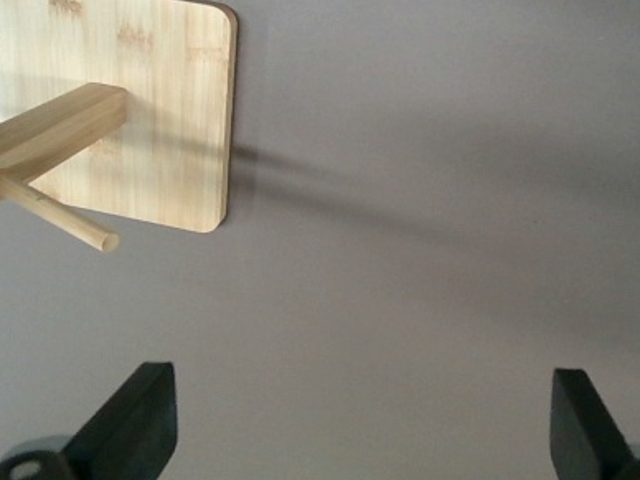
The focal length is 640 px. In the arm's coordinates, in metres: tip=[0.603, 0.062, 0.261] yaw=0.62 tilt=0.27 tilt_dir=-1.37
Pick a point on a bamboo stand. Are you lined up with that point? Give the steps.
Bamboo stand: pixel (162, 81)
Spot straight below the gripper: (432, 124)
Offset right in the picture ≈ -0.173 m
Offset up in the picture ≈ 0.030 m
Picture right, in the arm's axes = (cos(yaw), sin(yaw)) = (cos(0.62), sin(0.62)) = (0.814, 0.581)
Picture up, in the arm's axes = (-sin(yaw), cos(yaw)) = (-0.581, 0.814)
Move = offset right × picture right + offset up × picture up = -0.173 × (0.814, 0.581) + 0.030 × (-0.581, 0.814) = (-0.158, -0.076) m
Target = tip + move = (0.603, 0.062) + (-0.158, -0.076) = (0.445, -0.014) m
Distance to move = √((-0.158)² + (-0.076)²) = 0.175 m
Lined up (within 0.02 m)? 0.175 ≥ 0.02, so no
